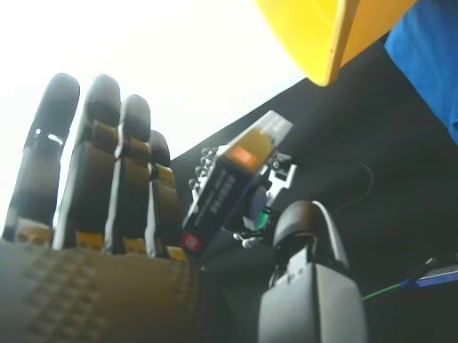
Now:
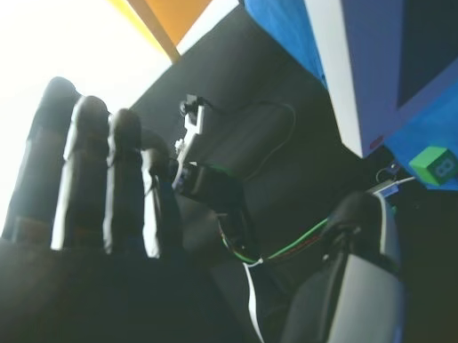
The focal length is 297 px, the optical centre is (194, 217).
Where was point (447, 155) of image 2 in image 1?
out of view
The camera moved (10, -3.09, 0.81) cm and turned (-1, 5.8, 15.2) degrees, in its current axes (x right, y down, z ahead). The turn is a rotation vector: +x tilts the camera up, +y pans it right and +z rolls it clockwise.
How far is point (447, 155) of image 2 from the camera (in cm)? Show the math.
Same point in image 1: out of view, so can't triangulate
Estimated depth ≈ 33.7 cm
